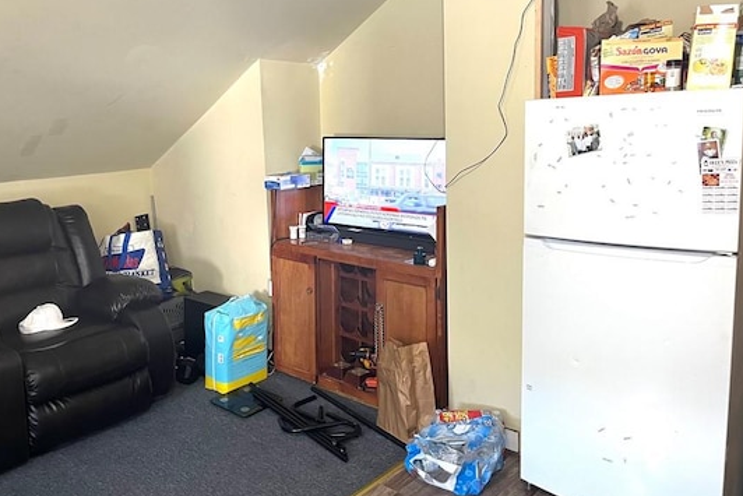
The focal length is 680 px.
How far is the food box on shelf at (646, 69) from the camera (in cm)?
226.7
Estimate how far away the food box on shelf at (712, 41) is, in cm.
210.7
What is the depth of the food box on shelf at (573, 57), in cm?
245.5
